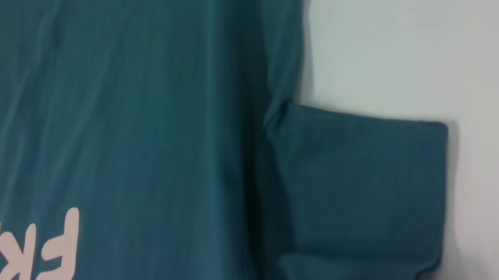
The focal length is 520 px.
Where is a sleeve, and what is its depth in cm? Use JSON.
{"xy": [352, 184], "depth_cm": 24.4}
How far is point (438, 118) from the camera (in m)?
0.238
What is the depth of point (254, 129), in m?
0.280
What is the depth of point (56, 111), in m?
0.386
